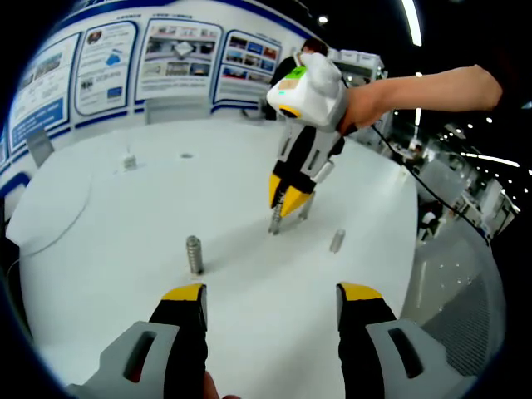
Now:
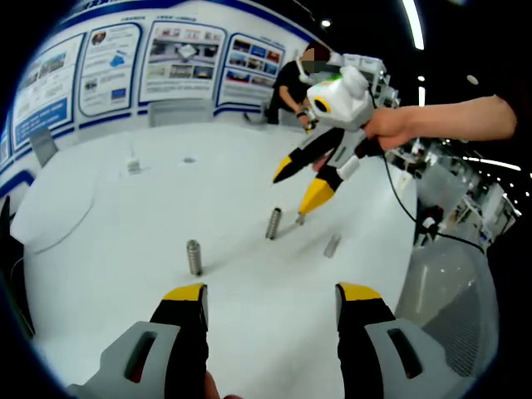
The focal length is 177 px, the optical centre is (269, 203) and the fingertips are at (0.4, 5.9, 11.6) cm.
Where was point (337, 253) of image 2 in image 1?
[342, 248]
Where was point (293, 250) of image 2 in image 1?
[294, 246]
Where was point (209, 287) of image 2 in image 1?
[208, 287]
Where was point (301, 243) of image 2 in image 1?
[303, 238]
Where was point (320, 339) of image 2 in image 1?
[320, 337]
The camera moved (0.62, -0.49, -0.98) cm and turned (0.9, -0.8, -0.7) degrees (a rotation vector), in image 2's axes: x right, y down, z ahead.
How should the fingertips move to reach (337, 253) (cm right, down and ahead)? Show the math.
In image 1: (342, 248)
Lens distortion: small
With the camera's turn undone = (342, 248) rotated by (-0.9, 0.8, 0.7) degrees = (345, 252)
Disparity in x = 345 - 337 = 8 px, too small to triangulate
Estimated depth ≈ 28.4 cm
Right of the camera ≈ 12.0 cm
Down from the camera ≈ 8.7 cm
Offset = (right, down, depth) - fingertips = (12.0, 8.7, 28.4) - (0.4, 5.9, 11.6) = (11.6, 2.8, 16.8) cm
Between the fingers? no
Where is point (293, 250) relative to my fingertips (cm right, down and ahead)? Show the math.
In image 1: (294, 246)
Lens distortion: small
With the camera's turn undone = (294, 246) rotated by (-0.9, 0.8, 0.7) degrees = (296, 249)
Disparity in x = 296 - 293 = 3 px, too small to triangulate
Estimated depth ≈ 27.2 cm
Right of the camera ≈ 3.8 cm
Down from the camera ≈ 7.5 cm
Offset = (right, down, depth) - fingertips = (3.8, 7.5, 27.2) - (0.4, 5.9, 11.6) = (3.4, 1.6, 15.6) cm
Between the fingers? no
